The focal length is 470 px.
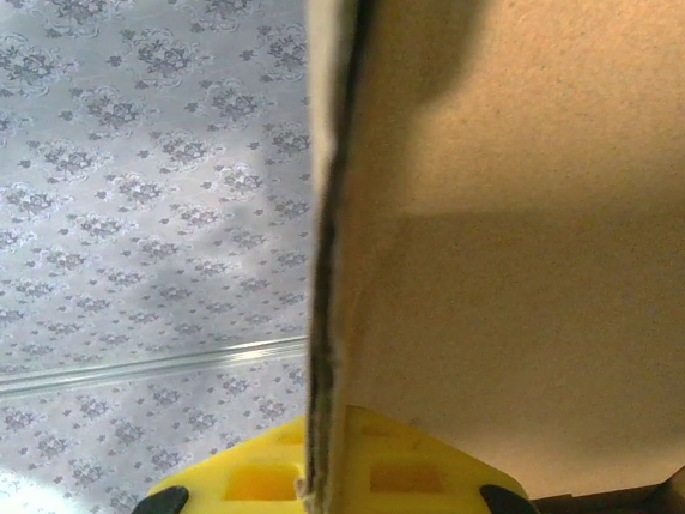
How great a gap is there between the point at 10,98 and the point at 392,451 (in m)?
0.548

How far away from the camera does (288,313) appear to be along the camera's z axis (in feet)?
2.895

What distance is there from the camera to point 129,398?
86.5 cm

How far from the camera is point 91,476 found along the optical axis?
30.64 inches

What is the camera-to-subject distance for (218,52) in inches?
18.43

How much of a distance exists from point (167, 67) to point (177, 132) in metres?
0.080

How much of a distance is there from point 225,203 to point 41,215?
0.231m

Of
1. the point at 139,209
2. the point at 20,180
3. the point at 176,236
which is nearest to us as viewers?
the point at 20,180

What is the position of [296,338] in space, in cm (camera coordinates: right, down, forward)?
(-9.5, 16.6, 95.2)

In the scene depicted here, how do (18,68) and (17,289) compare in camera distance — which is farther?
(17,289)

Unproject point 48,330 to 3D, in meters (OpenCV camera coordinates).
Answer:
(-0.496, 0.123, 0.768)

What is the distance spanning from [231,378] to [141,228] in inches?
15.47

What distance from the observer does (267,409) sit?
2.878 ft

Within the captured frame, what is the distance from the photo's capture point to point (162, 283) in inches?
28.98

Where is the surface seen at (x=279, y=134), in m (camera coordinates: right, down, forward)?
(-0.076, -0.148, 0.564)

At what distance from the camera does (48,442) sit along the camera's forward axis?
31.68 inches

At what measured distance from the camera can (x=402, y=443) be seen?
7.6cm

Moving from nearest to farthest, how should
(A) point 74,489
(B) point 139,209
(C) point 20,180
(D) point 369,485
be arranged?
(D) point 369,485 → (C) point 20,180 → (B) point 139,209 → (A) point 74,489

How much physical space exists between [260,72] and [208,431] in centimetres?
64.0

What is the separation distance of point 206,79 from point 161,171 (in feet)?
0.457

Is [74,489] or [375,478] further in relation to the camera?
[74,489]

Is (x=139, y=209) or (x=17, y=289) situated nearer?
(x=139, y=209)

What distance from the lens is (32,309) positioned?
2.353ft
